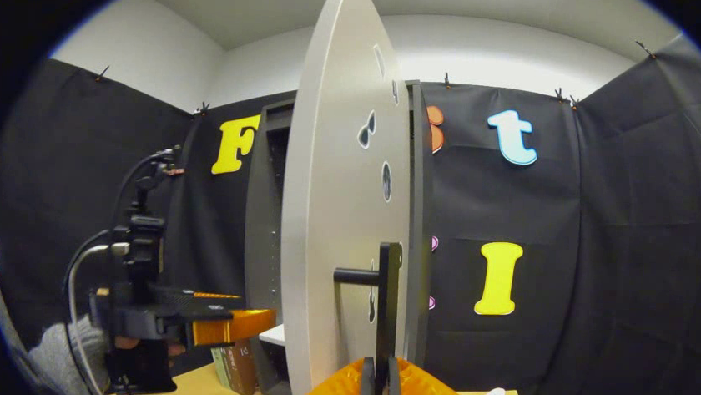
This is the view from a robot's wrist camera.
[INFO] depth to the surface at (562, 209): 82.2 centimetres
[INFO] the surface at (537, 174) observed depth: 87.8 centimetres
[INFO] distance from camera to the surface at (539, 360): 71.8 centimetres
